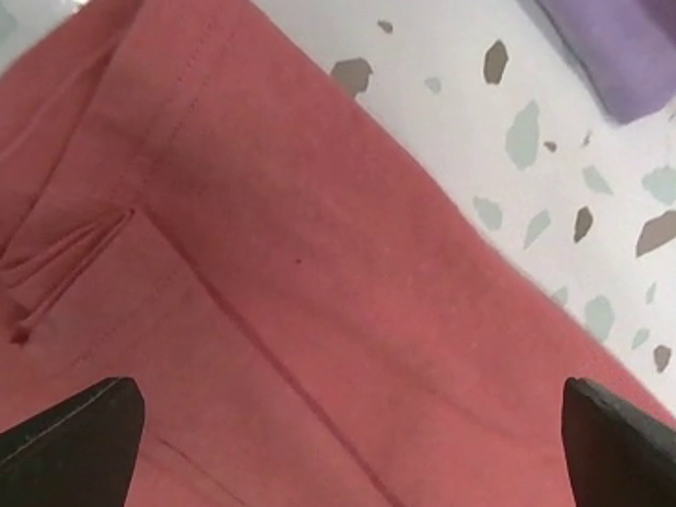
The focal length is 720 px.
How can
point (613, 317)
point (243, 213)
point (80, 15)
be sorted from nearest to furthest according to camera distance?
point (80, 15) < point (243, 213) < point (613, 317)

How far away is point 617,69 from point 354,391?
0.135m

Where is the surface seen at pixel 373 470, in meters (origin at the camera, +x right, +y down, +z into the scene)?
(0.012, 0.074, 0.243)

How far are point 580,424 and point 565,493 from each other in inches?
6.21

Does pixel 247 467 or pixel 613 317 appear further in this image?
pixel 613 317

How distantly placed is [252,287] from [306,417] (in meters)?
0.046

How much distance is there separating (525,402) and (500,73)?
0.115m

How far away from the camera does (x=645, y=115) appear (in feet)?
0.775

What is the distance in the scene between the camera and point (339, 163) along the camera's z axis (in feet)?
0.712

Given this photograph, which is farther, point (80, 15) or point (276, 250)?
point (276, 250)

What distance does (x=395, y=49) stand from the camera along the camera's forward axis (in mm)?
222

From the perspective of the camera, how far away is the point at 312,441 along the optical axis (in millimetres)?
235

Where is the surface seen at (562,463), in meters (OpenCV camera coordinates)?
(0.085, 0.080, 0.265)

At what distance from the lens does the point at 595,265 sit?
25.6 centimetres

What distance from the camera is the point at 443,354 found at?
0.797 feet

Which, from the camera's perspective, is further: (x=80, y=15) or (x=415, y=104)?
(x=415, y=104)

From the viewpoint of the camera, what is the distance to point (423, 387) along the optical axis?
9.58 inches

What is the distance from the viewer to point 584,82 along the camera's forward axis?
0.243 meters

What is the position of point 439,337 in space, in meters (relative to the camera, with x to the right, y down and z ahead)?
(0.034, 0.028, 0.241)

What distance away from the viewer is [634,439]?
102 millimetres

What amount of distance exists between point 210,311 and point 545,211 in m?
0.118

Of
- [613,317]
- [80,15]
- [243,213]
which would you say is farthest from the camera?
[613,317]

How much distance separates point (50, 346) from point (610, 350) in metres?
0.191
